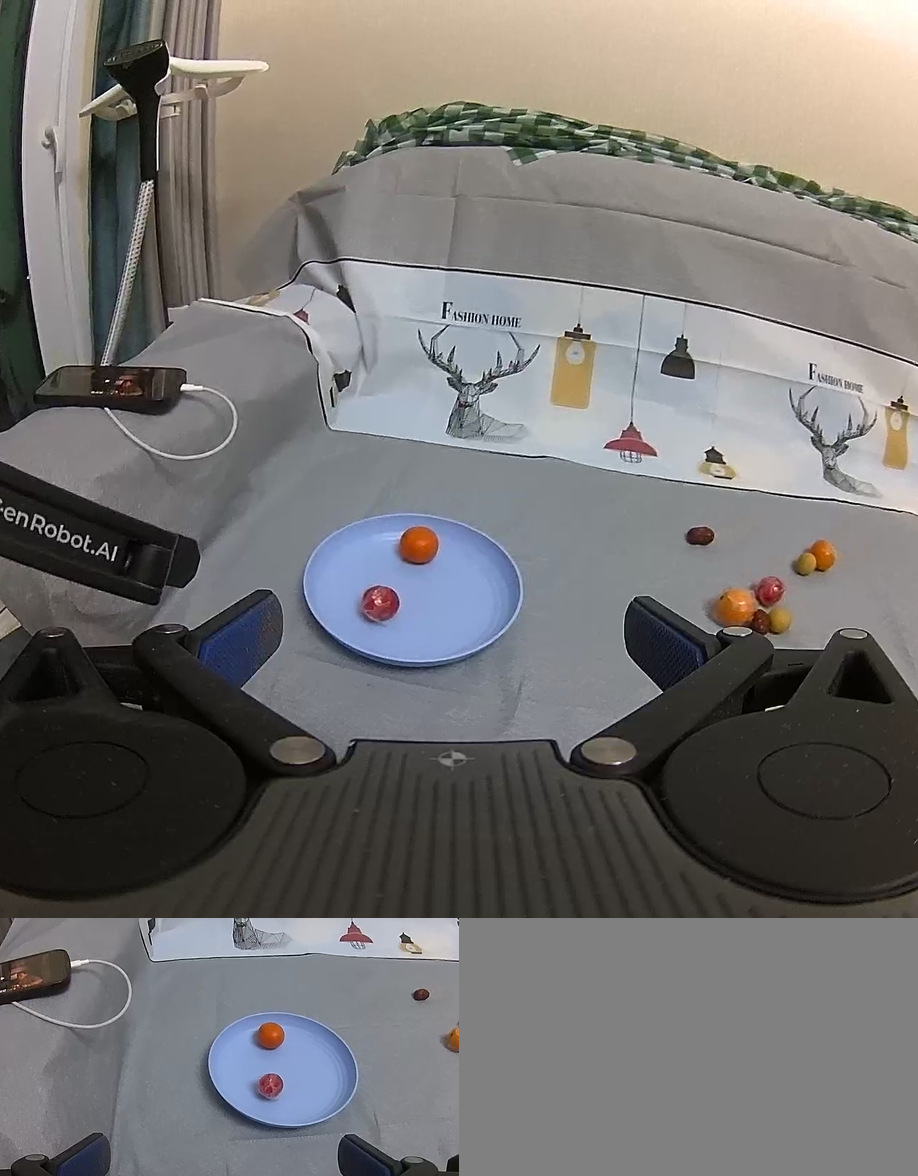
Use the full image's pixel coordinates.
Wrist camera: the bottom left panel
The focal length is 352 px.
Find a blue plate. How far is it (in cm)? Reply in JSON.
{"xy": [324, 1062], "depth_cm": 48.0}
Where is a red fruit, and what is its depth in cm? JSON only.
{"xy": [270, 1086], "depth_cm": 43.0}
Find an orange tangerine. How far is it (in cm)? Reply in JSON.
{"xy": [271, 1035], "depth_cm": 49.3}
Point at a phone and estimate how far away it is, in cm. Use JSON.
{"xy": [6, 982], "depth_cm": 33.5}
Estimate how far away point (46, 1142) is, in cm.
26.1
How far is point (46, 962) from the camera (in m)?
0.37
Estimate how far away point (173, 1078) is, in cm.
46.9
